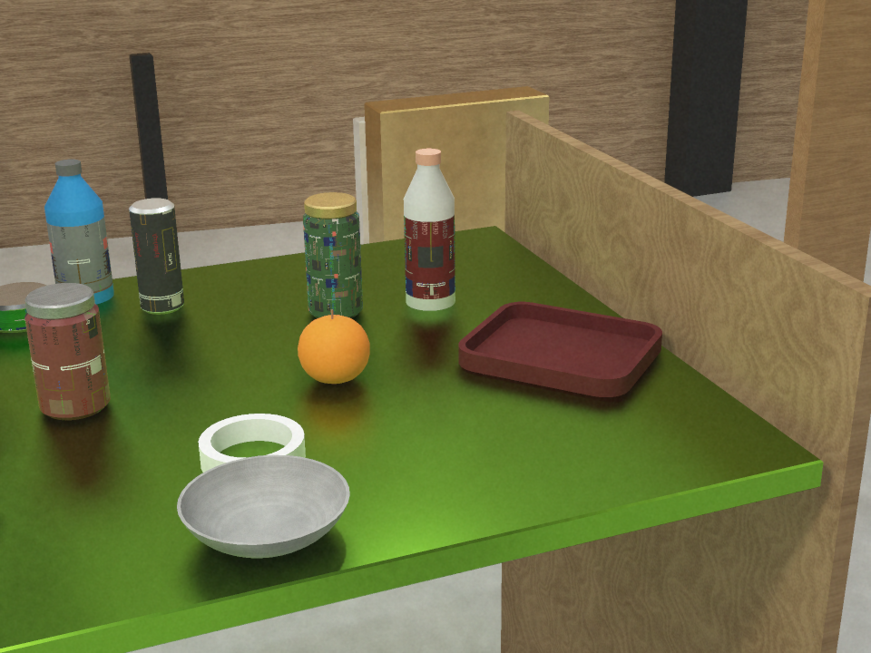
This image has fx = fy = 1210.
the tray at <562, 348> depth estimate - 1.37 m
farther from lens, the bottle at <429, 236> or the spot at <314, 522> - The bottle at <429, 236>
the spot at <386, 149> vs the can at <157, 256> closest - The can at <157, 256>
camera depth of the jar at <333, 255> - 1.41 m
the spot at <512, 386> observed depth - 1.28 m
